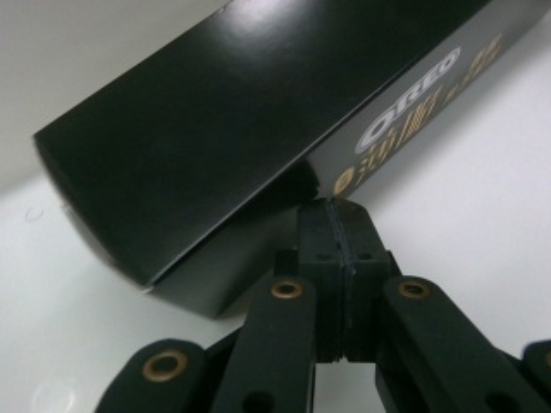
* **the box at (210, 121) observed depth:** 9 cm.
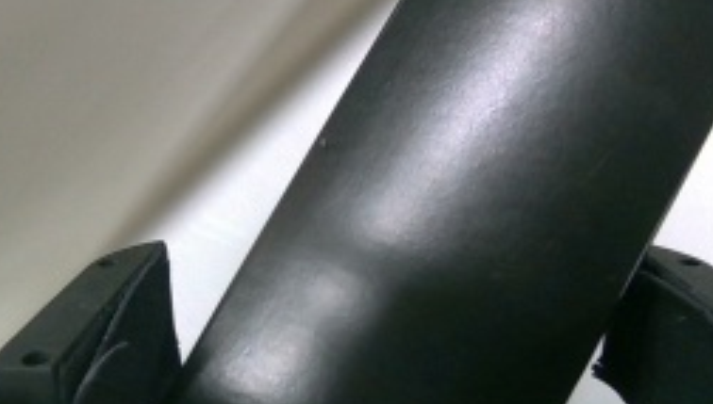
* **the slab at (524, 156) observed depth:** 8 cm.
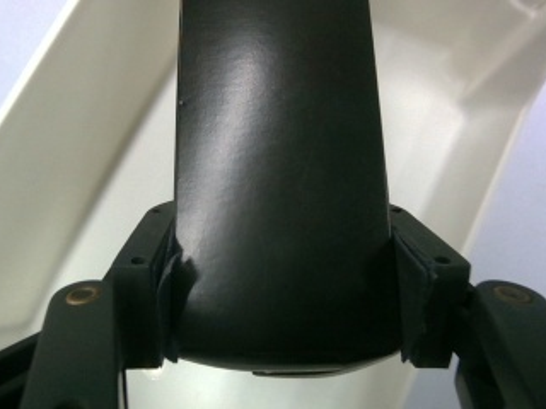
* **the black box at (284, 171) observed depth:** 9 cm.
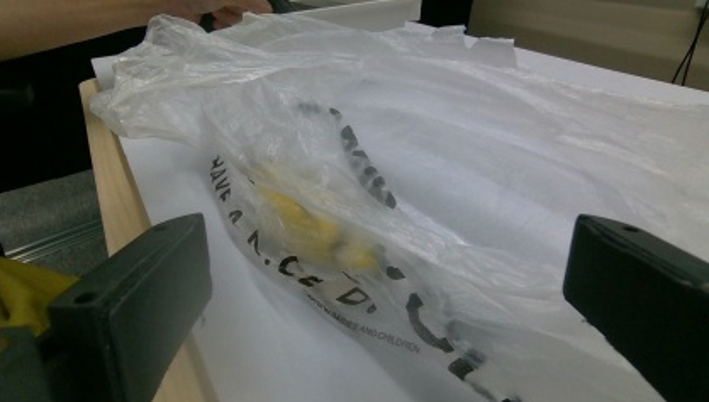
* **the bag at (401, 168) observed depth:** 25 cm.
